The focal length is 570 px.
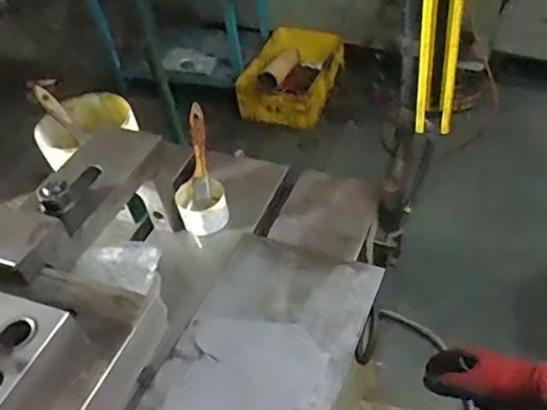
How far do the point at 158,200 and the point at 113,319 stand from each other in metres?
0.259

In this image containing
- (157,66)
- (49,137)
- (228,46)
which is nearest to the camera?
(49,137)

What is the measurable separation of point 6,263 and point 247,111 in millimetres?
1983

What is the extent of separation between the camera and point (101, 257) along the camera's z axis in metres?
0.654

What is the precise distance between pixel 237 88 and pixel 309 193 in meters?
1.755

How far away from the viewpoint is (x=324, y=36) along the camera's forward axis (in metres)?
2.504

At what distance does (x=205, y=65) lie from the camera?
2537 millimetres

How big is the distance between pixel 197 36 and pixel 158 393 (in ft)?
7.191

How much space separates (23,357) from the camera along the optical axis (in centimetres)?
46.9

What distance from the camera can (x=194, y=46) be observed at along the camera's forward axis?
8.665ft

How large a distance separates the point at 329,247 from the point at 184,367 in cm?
23.9

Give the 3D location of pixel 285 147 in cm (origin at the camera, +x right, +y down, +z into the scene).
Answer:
(4.5, -20.8, 205.3)

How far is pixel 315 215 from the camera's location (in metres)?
0.803

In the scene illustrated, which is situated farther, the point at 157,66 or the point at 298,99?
the point at 298,99

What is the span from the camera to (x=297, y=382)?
2.035 ft

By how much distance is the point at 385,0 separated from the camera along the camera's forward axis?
2.156 metres

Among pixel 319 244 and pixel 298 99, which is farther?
pixel 298 99

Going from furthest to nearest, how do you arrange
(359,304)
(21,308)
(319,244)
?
(319,244) → (359,304) → (21,308)

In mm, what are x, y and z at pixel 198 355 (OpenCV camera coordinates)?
(-85, 172, 666)

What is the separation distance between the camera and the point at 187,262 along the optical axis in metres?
0.776

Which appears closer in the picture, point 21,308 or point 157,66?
point 21,308

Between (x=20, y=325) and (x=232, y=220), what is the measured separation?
1.296 ft

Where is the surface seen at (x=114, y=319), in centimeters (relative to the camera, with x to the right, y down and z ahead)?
(-14.6, 10.6, 54.8)
